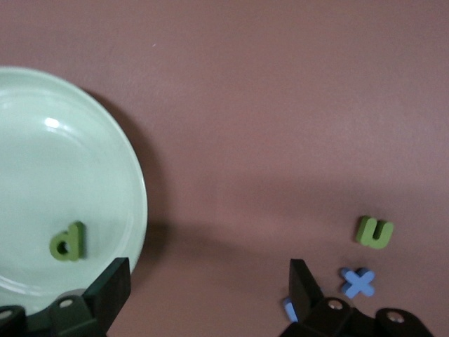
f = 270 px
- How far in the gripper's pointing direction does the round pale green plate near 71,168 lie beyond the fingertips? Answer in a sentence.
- Measured along the approach axis, the fingertips are short of the round pale green plate near 71,168 by 2.5 inches.
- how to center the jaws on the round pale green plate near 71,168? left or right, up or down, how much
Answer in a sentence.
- To face the round pale green plate near 71,168 head-on, the hand should translate 4.6 inches left and 2.3 inches up.
